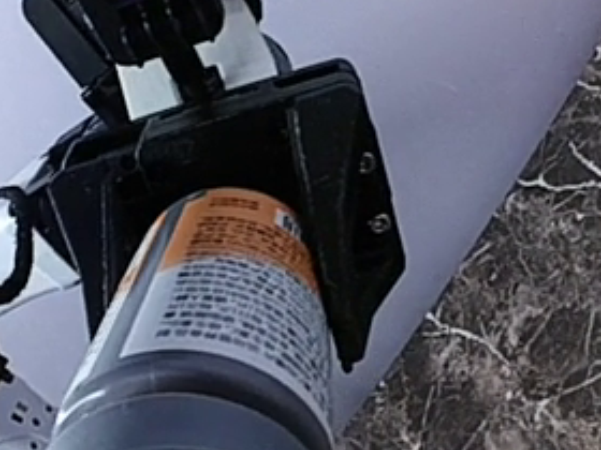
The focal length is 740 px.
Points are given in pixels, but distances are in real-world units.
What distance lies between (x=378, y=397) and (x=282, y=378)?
2.040ft

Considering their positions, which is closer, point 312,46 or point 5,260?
point 5,260

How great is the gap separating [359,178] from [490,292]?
48.6 cm

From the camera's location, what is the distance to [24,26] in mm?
633

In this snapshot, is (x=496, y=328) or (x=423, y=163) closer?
(x=496, y=328)

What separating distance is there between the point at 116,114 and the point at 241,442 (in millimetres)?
234

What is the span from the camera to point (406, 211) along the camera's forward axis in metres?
0.755

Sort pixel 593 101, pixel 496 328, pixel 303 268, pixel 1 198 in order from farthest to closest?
pixel 593 101, pixel 496 328, pixel 1 198, pixel 303 268

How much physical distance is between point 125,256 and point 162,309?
0.221 ft

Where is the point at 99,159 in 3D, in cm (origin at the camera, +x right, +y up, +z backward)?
(-6.1, 2.0, -21.9)

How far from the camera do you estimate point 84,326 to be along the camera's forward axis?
2.358 feet

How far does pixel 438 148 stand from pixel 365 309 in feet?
1.910

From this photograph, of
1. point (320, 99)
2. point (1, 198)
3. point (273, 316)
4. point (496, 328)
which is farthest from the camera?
point (496, 328)

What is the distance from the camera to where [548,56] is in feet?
2.440

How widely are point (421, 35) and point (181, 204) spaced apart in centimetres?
57.8

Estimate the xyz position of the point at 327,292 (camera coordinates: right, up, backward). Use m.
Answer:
(0.006, -0.016, -0.172)

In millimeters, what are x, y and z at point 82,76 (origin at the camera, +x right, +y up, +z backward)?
(-94, 64, -304)

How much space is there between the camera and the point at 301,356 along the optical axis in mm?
136

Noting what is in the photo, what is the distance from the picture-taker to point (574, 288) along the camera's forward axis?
55.2 centimetres

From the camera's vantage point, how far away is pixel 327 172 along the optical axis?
19.2cm

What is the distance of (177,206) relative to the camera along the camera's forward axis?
186mm

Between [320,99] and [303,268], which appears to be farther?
[320,99]

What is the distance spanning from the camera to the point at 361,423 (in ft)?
2.357
